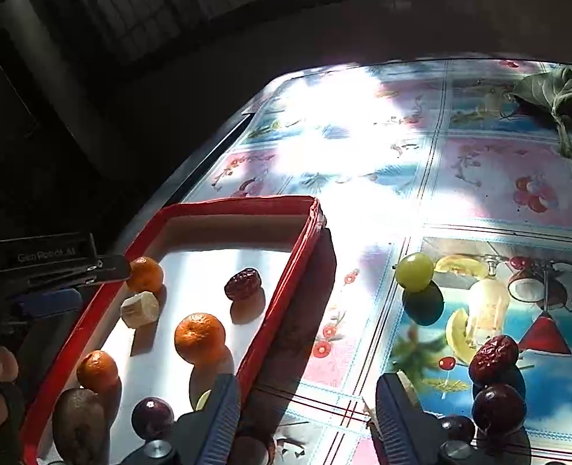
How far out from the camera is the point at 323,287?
9.81 inches

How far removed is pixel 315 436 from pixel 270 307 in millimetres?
81

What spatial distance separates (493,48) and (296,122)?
0.950 m

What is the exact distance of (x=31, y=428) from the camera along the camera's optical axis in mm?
225

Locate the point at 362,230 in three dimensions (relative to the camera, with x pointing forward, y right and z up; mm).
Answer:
(276, 60, 2)

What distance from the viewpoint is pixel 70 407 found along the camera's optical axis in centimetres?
20.0

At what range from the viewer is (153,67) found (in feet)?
5.150

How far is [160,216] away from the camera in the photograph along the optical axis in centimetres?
37.8

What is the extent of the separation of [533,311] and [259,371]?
0.178 metres

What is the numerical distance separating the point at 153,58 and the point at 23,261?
176.7 centimetres

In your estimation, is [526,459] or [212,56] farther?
[212,56]

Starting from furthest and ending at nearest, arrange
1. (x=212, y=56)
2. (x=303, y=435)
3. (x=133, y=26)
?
(x=133, y=26) → (x=212, y=56) → (x=303, y=435)

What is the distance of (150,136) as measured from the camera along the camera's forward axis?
183.7 centimetres

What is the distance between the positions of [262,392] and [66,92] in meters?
1.923

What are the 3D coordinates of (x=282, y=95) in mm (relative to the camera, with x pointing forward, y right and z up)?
(577, -8, 236)

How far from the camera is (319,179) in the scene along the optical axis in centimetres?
35.5

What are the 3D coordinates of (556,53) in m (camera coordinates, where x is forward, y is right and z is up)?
(0.834, 0.884, 0.669)

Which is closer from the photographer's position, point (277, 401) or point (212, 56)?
point (277, 401)

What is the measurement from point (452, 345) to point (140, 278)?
0.868 ft

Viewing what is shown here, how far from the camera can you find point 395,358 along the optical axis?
0.187m

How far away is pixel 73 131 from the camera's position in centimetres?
155.3

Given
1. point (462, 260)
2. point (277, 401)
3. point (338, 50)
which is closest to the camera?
point (277, 401)
